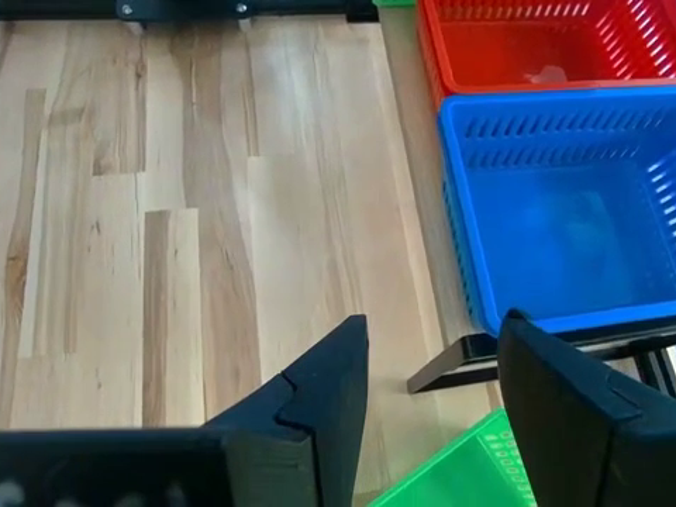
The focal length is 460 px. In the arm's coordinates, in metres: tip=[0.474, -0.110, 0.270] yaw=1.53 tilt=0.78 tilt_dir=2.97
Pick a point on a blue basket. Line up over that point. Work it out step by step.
Blue basket: at (617, 224)
Going straight down, the gripper lands at: (366, 416)
Offset right in the image ≈ 0.159 m
Offset up in the image ≈ 0.115 m
Image right, in the arm's axes = (cos(yaw), sin(yaw)) = (cos(1.53), sin(1.53)) = (0.041, 0.999)
Image up, in the arm's axes = (-sin(yaw), cos(yaw)) = (-0.999, 0.041)
Move = offset right × image right + offset up × image up = 0.159 × (0.041, 0.999) + 0.115 × (-0.999, 0.041) = (-0.108, 0.164) m
Target = tip + move = (0.474, -0.110) + (-0.108, 0.164) = (0.366, 0.054) m
Length of the move = √((-0.108)² + 0.164²) = 0.196 m
Lined up before moving (within 0.02 m)? 0.196 ≥ 0.02, so no
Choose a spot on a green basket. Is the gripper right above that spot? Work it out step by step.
Green basket: at (473, 473)
Going straight down, the gripper lands at: (366, 416)
Offset right in the image ≈ 0.085 m
Offset up in the image ≈ -0.043 m
Image right, in the arm's axes = (cos(yaw), sin(yaw)) = (cos(1.53), sin(1.53)) = (0.041, 0.999)
Image up, in the arm's axes = (-sin(yaw), cos(yaw)) = (-0.999, 0.041)
Move = offset right × image right + offset up × image up = 0.085 × (0.041, 0.999) + (-0.043) × (-0.999, 0.041) = (0.046, 0.083) m
Target = tip + move = (0.474, -0.110) + (0.046, 0.083) = (0.520, -0.027) m
Length of the move = √(0.046² + 0.083²) = 0.095 m
Lined up (within 0.02 m)? 0.095 ≥ 0.02, so no
